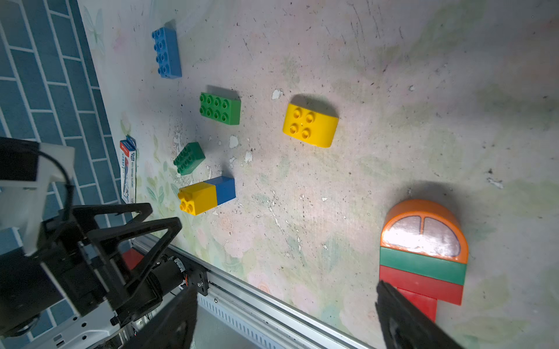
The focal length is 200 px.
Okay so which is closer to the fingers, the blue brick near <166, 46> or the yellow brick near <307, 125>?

That would be the yellow brick.

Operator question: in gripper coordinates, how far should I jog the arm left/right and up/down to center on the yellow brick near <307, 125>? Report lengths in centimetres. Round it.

Shift 3 centimetres to the right and 4 centimetres up.

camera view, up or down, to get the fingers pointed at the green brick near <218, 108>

Should be up.

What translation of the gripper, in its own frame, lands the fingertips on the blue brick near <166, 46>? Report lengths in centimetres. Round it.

Using the gripper's own axes, the move from the fingertips to the blue brick near <166, 46> is 19 centimetres to the left, 13 centimetres up and 31 centimetres forward.

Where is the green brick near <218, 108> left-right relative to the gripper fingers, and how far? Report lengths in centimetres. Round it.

Maybe 9 centimetres to the left.

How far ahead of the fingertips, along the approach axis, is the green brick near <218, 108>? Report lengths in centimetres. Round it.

Around 23 centimetres to go.

